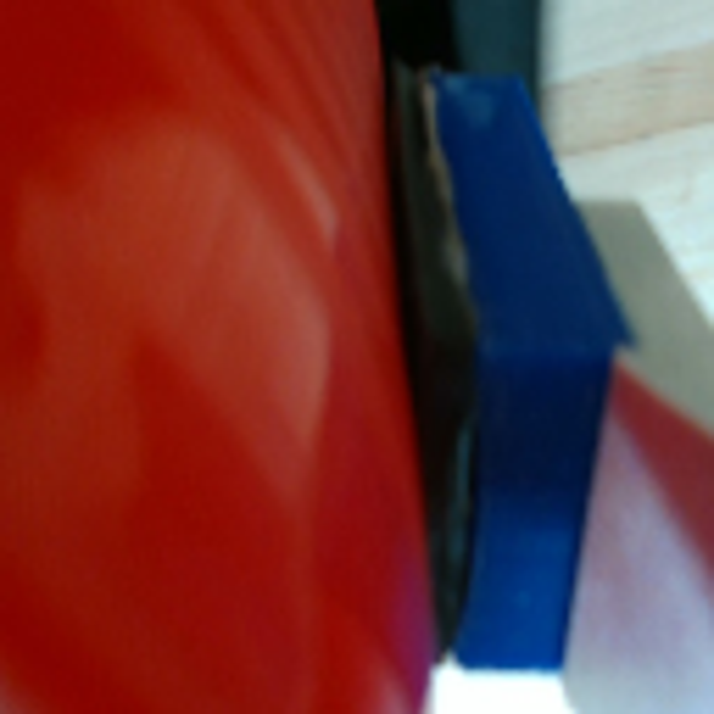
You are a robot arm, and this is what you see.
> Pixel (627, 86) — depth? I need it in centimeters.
Approximately 40.5 centimetres
